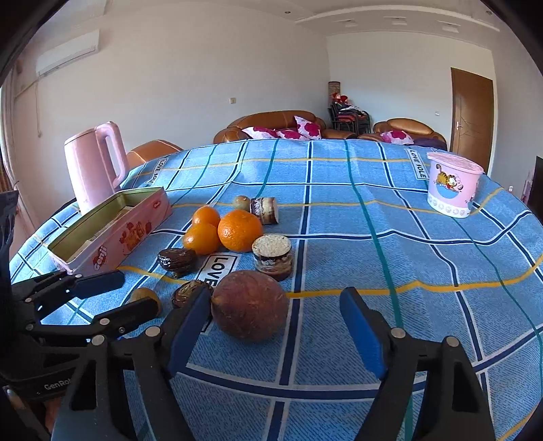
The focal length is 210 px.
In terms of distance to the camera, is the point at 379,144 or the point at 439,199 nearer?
the point at 439,199

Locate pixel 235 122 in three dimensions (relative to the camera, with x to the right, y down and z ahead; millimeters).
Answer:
(-511, -1489, 2478)

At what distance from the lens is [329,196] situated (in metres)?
0.302

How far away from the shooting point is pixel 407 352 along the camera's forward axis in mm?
55

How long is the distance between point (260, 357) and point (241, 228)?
0.121 m

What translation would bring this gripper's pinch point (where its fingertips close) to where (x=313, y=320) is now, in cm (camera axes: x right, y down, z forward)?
(2.7, 2.6, 0.9)

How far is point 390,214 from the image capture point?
0.240 m

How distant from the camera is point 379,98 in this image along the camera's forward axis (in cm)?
300.7

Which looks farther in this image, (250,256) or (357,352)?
(250,256)

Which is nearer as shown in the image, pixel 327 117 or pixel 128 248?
pixel 128 248

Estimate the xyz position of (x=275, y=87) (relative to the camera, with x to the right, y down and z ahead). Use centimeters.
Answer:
(1.8, -231.9, 272.9)

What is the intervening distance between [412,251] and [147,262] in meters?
0.288

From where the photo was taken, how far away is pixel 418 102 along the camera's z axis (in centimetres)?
252.7

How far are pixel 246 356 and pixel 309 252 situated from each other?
0.376ft

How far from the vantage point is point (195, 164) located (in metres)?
0.458

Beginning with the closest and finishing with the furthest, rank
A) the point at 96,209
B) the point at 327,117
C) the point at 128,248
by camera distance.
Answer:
the point at 128,248, the point at 96,209, the point at 327,117

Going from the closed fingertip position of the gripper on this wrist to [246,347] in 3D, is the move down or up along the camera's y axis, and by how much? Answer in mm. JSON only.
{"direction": "down", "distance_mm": 41}

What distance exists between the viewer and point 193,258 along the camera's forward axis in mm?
186

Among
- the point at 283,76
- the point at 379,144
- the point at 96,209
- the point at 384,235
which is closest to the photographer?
the point at 384,235

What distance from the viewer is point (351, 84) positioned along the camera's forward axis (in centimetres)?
323.9

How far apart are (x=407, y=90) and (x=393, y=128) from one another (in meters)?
0.955

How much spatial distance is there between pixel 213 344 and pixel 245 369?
3.1 cm

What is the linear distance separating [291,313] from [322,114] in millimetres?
4359

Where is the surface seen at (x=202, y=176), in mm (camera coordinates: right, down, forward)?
(-158, -125, 428)

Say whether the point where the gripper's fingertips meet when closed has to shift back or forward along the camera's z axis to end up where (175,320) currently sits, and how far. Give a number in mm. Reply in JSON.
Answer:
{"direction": "back", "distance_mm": 51}

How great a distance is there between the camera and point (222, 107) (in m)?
2.327

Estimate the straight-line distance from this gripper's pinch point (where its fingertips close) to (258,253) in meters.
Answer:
0.044
